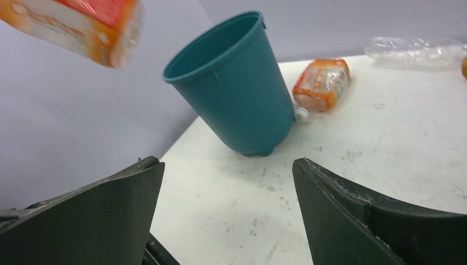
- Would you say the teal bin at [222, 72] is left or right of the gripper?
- left
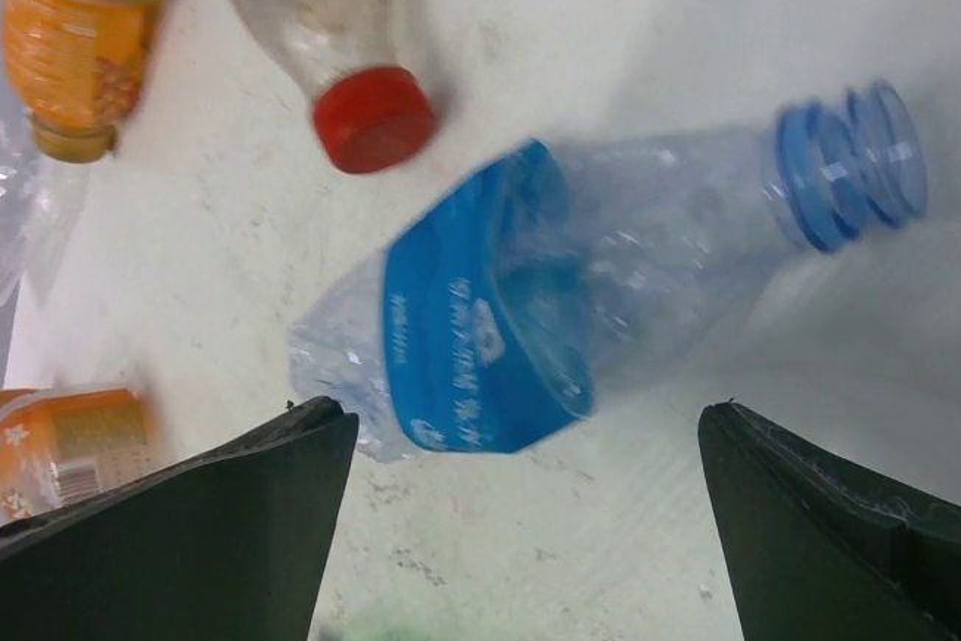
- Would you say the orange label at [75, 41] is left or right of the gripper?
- left
